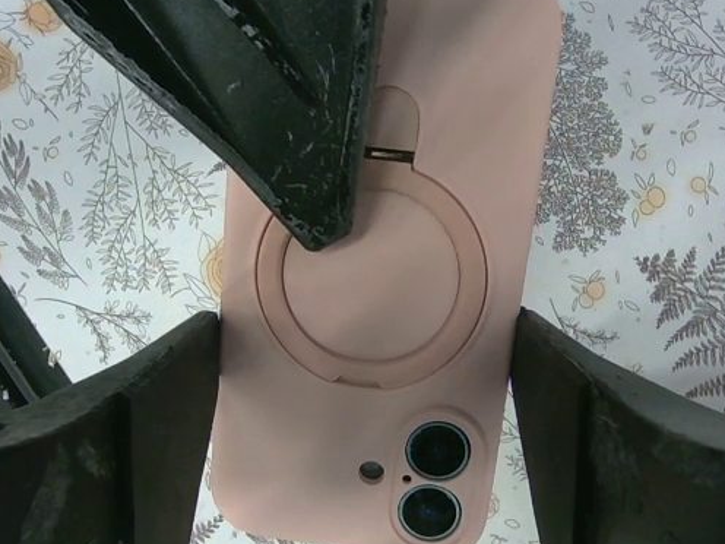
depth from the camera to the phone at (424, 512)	14 cm
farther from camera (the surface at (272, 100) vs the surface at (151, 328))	the surface at (151, 328)
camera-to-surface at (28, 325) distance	32 cm
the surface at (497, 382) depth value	14 cm
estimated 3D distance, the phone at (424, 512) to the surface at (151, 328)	22 cm
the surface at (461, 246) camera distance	14 cm
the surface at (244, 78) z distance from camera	11 cm
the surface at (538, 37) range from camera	13 cm
